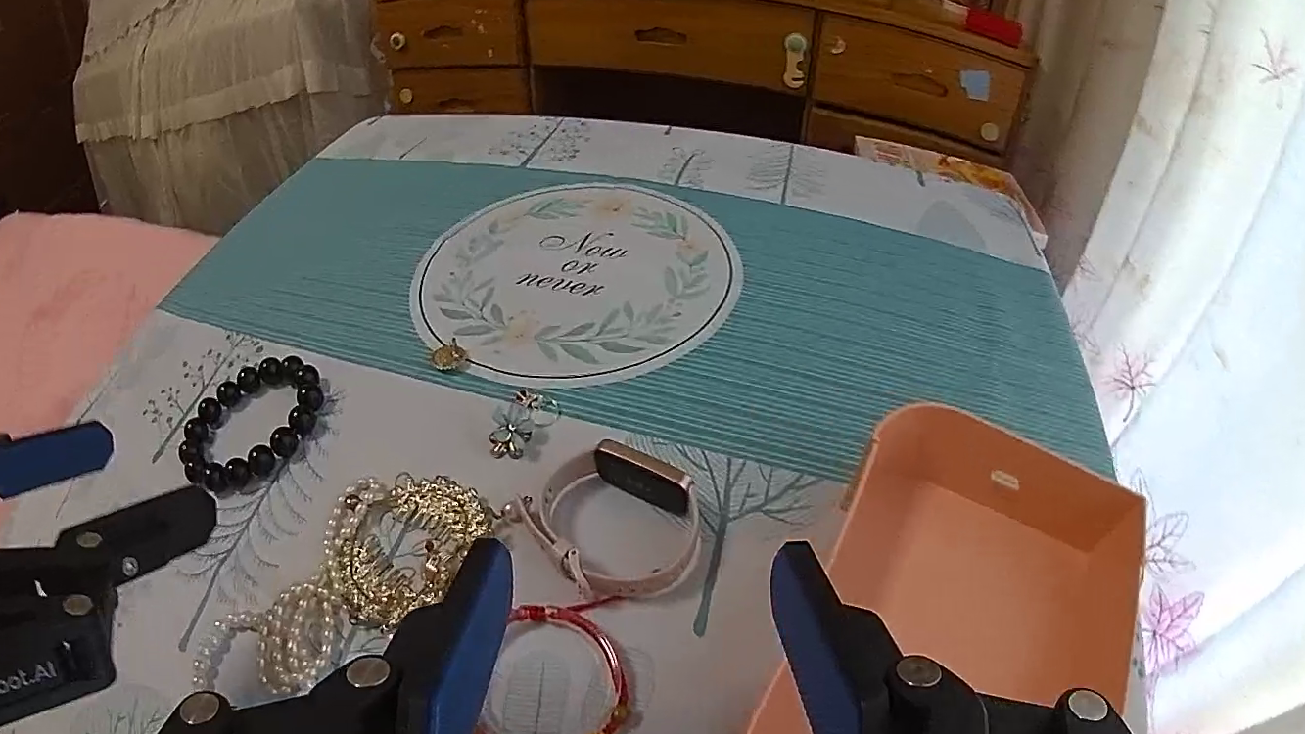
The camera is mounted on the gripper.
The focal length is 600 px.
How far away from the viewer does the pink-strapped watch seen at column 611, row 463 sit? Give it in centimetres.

The depth is 24.6 centimetres.

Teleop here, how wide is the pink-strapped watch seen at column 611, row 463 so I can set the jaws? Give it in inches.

It's about 2.7 inches across.

